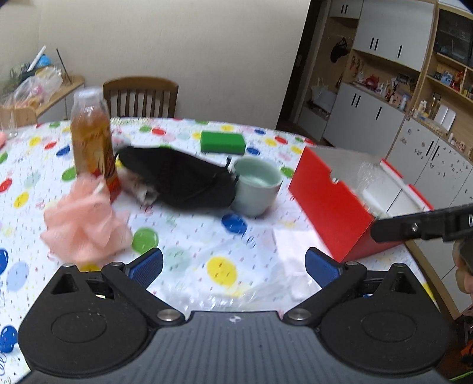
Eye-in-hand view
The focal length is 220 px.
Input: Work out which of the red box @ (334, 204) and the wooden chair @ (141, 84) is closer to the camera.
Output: That would be the red box.
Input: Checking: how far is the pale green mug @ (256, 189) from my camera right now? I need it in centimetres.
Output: The pale green mug @ (256, 189) sits about 31.4 cm away.
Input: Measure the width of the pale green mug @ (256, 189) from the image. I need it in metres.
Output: I'd put it at 0.066 m.
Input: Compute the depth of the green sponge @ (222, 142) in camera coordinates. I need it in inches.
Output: It's 19.4 in away.
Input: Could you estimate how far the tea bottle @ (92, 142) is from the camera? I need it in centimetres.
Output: I'd say 24.2 cm.
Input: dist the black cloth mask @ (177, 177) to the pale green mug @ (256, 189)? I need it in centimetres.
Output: Best guess: 12.5 cm.
